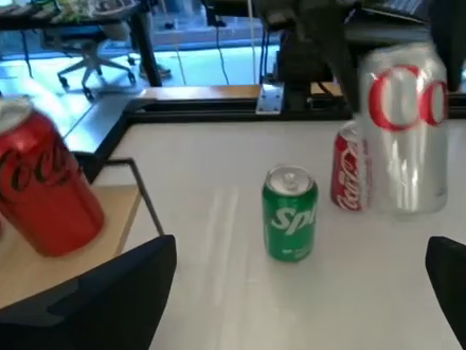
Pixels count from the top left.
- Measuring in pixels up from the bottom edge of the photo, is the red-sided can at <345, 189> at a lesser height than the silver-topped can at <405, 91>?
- Yes
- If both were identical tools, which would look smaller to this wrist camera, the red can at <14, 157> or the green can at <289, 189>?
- The green can
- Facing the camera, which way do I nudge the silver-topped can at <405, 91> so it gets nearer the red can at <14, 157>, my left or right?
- Right
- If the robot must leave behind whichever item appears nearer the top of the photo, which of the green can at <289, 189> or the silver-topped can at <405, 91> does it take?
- The green can
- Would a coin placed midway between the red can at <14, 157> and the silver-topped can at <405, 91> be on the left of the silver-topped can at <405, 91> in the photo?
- Yes
